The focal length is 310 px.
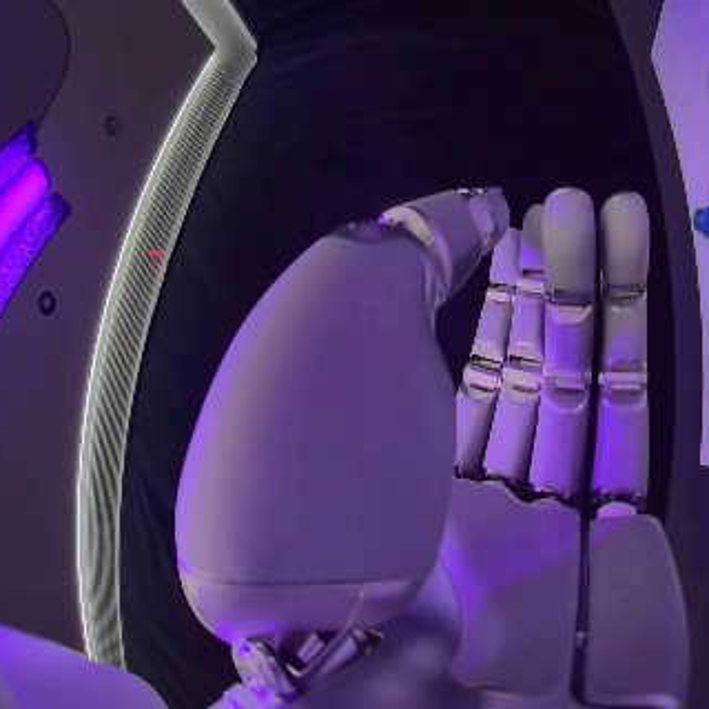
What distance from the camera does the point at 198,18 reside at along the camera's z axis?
1.20 metres

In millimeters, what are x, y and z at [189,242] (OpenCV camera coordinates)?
(-829, -405, 1349)

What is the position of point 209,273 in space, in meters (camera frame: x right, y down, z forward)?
(-0.619, -0.251, 1.193)

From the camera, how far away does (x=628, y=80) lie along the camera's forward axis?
1.282 ft

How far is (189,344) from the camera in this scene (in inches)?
48.16

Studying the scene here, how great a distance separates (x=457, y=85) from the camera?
65.6cm

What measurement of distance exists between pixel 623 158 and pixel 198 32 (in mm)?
2062

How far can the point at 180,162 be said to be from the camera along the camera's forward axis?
1343mm

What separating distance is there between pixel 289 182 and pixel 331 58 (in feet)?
1.53

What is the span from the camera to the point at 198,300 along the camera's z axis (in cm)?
122.2

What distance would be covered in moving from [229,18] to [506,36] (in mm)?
1651

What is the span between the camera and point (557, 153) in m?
0.50

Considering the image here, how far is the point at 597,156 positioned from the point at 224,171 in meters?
1.45

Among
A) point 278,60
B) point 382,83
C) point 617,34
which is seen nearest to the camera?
point 617,34

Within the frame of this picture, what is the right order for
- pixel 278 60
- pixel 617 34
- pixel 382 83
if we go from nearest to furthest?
pixel 617 34 < pixel 382 83 < pixel 278 60

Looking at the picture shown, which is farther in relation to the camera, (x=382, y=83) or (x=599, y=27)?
(x=382, y=83)

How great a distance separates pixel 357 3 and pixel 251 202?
0.83 meters

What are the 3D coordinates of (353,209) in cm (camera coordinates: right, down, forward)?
(-1.0, -32.2, 80.3)

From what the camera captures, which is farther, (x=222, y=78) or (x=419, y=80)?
(x=222, y=78)

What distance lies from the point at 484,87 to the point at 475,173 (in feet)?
0.76

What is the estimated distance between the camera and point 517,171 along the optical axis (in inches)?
21.85

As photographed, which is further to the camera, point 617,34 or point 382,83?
point 382,83

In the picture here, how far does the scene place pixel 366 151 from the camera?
801mm
